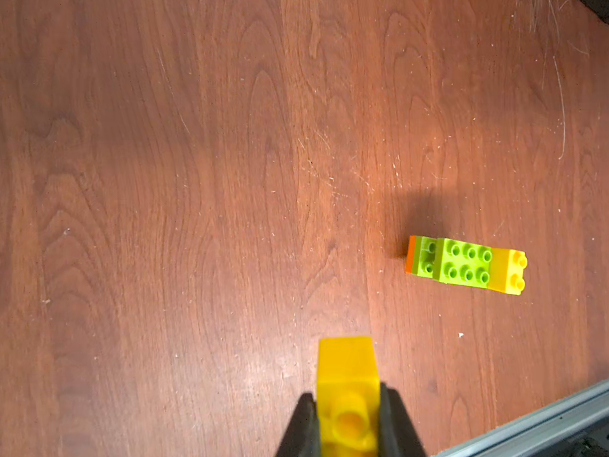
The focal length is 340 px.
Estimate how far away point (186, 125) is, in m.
0.254
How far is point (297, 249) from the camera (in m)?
0.284
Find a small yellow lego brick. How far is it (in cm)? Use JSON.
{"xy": [508, 263], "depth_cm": 26.7}
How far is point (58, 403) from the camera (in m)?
0.223
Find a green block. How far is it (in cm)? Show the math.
Location: (462, 261)
Edge pixels: (459, 284), (465, 242)
Size in pixels = √((465 - 459)² + (284 - 242)²) = 42 px
Real size ≈ 3.3 cm
Depth = focal length × real size / size in pixels = 340 × 3.3 / 42 = 26.7 cm
